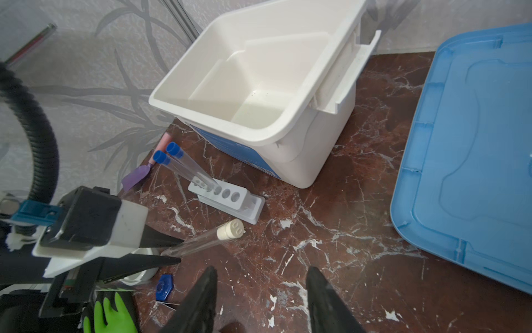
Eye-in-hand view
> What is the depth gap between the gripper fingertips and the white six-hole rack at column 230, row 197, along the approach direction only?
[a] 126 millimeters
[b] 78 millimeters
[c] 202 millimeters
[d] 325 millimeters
[c] 202 millimeters
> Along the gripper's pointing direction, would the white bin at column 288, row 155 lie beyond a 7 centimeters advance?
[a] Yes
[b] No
[a] Yes
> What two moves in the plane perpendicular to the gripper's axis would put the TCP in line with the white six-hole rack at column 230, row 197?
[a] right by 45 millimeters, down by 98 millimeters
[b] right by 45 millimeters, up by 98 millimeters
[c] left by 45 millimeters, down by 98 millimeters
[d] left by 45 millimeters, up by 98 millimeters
[c] left by 45 millimeters, down by 98 millimeters
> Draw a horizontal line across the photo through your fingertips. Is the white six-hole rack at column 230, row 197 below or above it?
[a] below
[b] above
[b] above
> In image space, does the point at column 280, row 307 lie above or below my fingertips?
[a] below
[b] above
[a] below
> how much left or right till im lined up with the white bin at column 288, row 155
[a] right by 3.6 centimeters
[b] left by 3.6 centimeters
[a] right by 3.6 centimeters
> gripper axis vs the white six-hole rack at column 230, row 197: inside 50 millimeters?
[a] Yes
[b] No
[b] No
